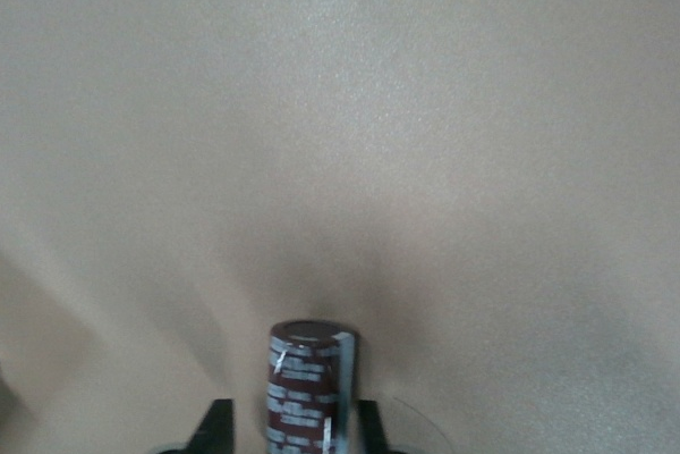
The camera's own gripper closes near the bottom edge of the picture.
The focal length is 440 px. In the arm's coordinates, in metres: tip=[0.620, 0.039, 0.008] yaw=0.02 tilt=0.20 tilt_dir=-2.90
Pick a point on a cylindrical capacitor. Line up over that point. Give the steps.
Cylindrical capacitor: pixel (307, 412)
Where the gripper would land: (293, 438)
Error right in the picture: about 0.009 m
Error up in the picture: about 0.018 m
Picture right, in the arm's axes = (cos(yaw), sin(yaw)) = (cos(0.02), sin(0.02)) = (1.000, 0.020)
Picture up, in the arm's axes = (-sin(yaw), cos(yaw)) = (-0.020, 1.000)
Move = error right * picture right + error up * picture up = 0.009 * (1.000, 0.020) + 0.018 * (-0.020, 1.000) = (0.009, 0.018) m
Goal = tip + move = (0.620, 0.039) + (0.009, 0.018) = (0.629, 0.057) m
Length of the move = sqrt(0.009^2 + 0.018^2) = 0.02012 m
Lined up already (within 0.02 m)? 0.02012 >= 0.02, so no
